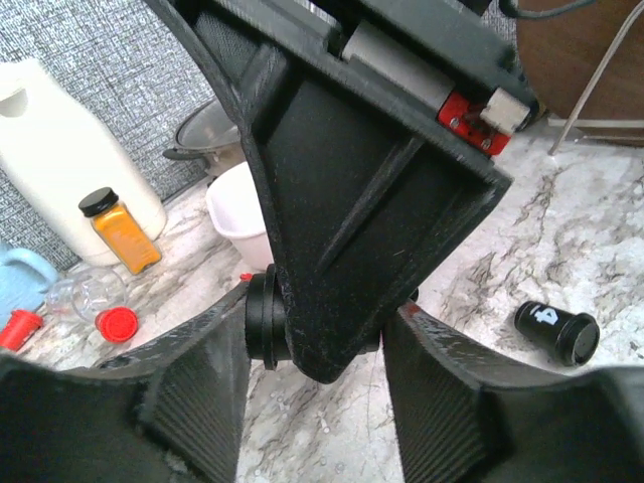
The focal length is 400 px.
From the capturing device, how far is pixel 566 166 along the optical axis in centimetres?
40.5

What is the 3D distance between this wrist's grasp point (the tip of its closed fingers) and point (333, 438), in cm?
16.7

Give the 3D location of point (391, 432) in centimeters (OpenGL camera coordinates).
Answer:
(4.7, -12.6, -26.1)

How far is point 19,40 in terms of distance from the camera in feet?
1.69

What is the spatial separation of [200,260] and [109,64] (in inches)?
14.04

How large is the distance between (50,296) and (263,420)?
0.31 metres

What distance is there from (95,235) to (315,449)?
400 millimetres

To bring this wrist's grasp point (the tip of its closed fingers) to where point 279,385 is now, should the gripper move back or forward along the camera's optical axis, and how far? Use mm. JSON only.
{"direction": "forward", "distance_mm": 164}

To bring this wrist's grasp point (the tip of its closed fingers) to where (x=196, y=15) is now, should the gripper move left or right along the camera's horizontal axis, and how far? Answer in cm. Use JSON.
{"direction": "left", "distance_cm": 2.3}

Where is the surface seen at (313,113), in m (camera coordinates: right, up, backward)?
(-0.002, 0.032, -0.097)

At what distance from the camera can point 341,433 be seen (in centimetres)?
27.0

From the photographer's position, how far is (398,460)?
0.10 metres

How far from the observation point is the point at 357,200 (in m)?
0.10

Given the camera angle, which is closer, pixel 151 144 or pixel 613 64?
pixel 613 64

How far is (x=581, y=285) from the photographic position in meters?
0.30

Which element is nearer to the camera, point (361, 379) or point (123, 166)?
point (361, 379)

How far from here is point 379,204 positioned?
10.4cm

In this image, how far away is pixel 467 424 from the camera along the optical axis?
0.181 feet

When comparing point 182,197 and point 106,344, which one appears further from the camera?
point 182,197

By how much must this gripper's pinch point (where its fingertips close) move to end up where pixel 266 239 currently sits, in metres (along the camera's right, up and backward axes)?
(-0.047, 0.021, -0.231)

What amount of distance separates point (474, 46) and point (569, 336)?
0.22 metres

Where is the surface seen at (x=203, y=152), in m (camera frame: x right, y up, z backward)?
(-0.162, 0.125, -0.542)

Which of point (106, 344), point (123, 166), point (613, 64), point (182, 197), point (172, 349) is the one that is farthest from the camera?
point (182, 197)

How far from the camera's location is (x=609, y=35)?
0.34 meters

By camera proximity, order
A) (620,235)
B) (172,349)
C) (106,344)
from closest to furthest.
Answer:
(172,349)
(620,235)
(106,344)

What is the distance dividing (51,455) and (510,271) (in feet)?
1.12
